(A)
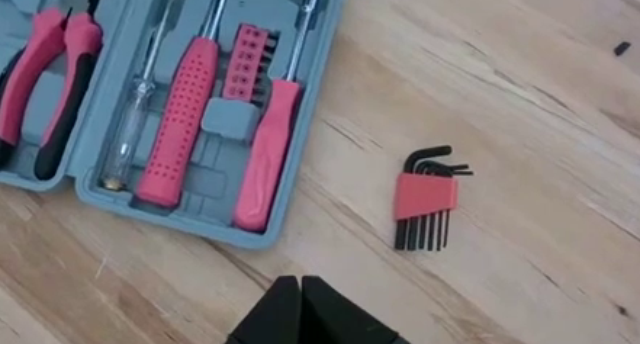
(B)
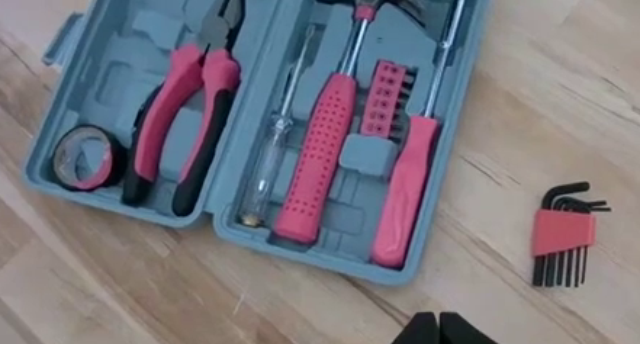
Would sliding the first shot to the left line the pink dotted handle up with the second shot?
No

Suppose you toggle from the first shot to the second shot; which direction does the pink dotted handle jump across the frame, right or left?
Right

